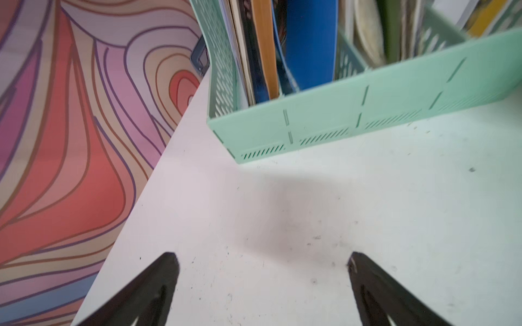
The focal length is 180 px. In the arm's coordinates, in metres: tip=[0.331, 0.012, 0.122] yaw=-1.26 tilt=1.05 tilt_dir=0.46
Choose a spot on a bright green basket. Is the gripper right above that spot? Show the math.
Bright green basket: at (461, 77)
Spot straight below the gripper: (288, 273)
Offset right in the picture ≈ 0.187 m
Offset up in the picture ≈ 0.149 m
Picture right, in the arm's axes = (cos(yaw), sin(yaw)) = (cos(-1.26), sin(-1.26)) = (0.306, -0.952)
Picture up, in the arm's axes = (-sin(yaw), cos(yaw)) = (0.952, 0.306)
Move = offset right · picture right + offset up · picture up = 0.187 · (0.306, -0.952) + 0.149 · (0.952, 0.306) = (0.199, -0.132) m
New position = tip + move = (0.331, 0.012) + (0.199, -0.132) = (0.530, -0.120) m
Length of the move = √(0.199² + (-0.132)²) = 0.239 m
Lined up (within 0.02 m)? 0.239 ≥ 0.02, so no
